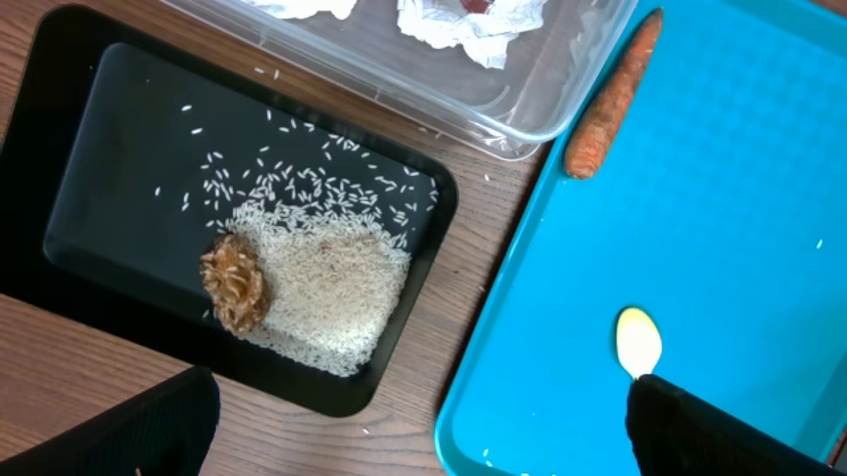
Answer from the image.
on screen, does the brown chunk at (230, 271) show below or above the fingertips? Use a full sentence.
In the picture, the brown chunk at (230, 271) is above the fingertips.

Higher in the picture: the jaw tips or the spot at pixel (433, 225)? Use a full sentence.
The spot at pixel (433, 225) is higher in the picture.

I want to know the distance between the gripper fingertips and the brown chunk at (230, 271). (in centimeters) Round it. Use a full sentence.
The distance from the fingertips to the brown chunk at (230, 271) is 24 cm.

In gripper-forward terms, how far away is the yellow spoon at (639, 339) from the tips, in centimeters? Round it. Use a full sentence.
Only counting the approach direction, the yellow spoon at (639, 339) is forward of the fingertip plane by 19 cm.

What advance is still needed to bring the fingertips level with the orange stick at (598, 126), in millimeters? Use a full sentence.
The forward offset of the orange stick at (598, 126) from the gripper's fingertips along the gripper's pointing direction is 214 mm.

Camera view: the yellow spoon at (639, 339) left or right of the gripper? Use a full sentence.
With respect to the fingers, the yellow spoon at (639, 339) is located on the right.

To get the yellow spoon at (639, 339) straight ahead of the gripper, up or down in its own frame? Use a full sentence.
In the gripper frame, the vertical direction toward the yellow spoon at (639, 339) is down.

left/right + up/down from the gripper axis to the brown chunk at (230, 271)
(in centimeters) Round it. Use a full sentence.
In the gripper frame, pointing the fingers straight at the brown chunk at (230, 271) calls for a shift of 13 cm to the left and 8 cm down.

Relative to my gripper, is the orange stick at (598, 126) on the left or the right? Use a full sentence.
To reach the orange stick at (598, 126), the hand has to go right.

